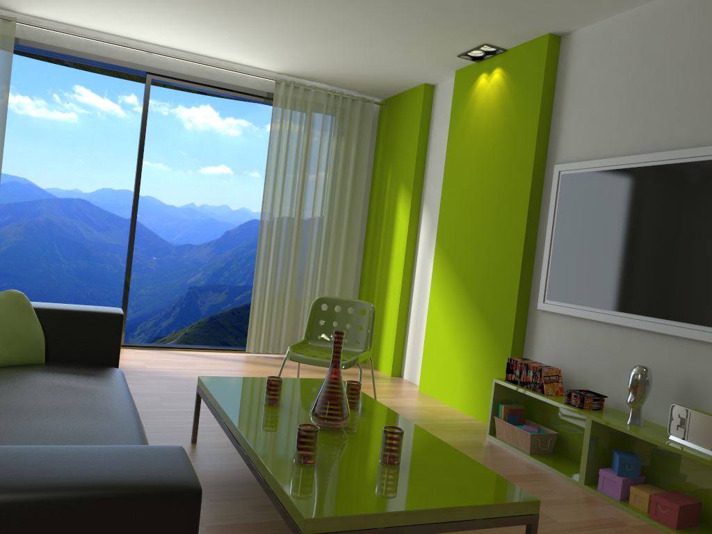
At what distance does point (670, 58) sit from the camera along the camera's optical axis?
3264 millimetres

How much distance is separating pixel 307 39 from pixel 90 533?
4.25m

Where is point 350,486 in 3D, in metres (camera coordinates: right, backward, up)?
(-0.02, -1.92, -0.68)

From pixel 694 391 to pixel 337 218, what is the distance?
3.72 metres

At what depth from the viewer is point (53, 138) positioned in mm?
10547

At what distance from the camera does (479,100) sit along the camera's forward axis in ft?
15.3

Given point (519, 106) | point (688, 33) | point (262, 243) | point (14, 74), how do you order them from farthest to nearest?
point (14, 74), point (262, 243), point (519, 106), point (688, 33)

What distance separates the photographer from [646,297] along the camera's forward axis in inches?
127

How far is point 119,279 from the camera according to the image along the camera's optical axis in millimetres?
11215

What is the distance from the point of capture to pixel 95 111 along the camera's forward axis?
10845 millimetres

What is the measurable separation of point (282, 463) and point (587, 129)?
2.81 metres

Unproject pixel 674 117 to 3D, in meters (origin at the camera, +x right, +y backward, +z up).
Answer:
(1.66, -3.21, 0.78)

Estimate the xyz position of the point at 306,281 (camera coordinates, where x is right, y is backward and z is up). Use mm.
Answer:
(-477, -5995, -145)

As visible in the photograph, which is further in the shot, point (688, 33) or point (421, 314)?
point (421, 314)

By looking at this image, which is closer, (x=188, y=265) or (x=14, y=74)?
(x=14, y=74)

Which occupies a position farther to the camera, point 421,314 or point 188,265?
point 188,265

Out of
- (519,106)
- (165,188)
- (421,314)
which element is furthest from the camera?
(165,188)

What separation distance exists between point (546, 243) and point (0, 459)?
135 inches

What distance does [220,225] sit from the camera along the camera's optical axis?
11.7 metres

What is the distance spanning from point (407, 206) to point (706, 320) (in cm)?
300

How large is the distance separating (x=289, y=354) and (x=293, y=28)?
7.79 ft

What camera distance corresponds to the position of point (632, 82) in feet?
11.4

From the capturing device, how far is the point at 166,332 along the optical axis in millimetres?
11575
